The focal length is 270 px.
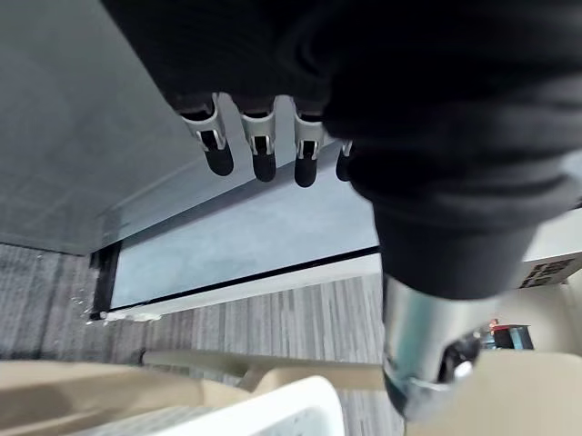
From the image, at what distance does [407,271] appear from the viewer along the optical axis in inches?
2.77

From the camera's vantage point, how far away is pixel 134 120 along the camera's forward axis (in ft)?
0.708

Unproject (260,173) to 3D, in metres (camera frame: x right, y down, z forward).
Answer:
(-0.027, -0.039, 0.198)

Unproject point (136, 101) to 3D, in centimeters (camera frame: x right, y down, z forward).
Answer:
(-11.6, -9.1, 19.9)

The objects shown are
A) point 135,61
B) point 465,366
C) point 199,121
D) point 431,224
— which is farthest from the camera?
point 135,61

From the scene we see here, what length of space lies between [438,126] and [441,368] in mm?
93

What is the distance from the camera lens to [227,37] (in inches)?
1.71

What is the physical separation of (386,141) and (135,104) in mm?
218

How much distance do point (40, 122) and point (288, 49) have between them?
0.862ft

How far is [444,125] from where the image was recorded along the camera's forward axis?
0.147 ft

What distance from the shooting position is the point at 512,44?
32mm

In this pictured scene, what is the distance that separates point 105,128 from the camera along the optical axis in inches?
8.73

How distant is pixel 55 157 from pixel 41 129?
0.126ft

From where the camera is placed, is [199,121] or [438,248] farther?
[199,121]

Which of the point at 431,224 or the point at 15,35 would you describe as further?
the point at 15,35

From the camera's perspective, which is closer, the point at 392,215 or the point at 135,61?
the point at 392,215

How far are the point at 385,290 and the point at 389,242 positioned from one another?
0.093 feet

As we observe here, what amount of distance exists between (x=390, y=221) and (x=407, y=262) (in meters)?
0.013

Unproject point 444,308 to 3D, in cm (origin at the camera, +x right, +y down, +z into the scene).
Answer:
(4.0, 2.2, 7.5)

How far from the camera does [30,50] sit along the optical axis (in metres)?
0.157

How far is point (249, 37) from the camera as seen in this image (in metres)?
0.042

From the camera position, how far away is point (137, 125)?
8.71 inches

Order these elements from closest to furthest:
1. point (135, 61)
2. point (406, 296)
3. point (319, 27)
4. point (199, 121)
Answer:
1. point (319, 27)
2. point (406, 296)
3. point (199, 121)
4. point (135, 61)
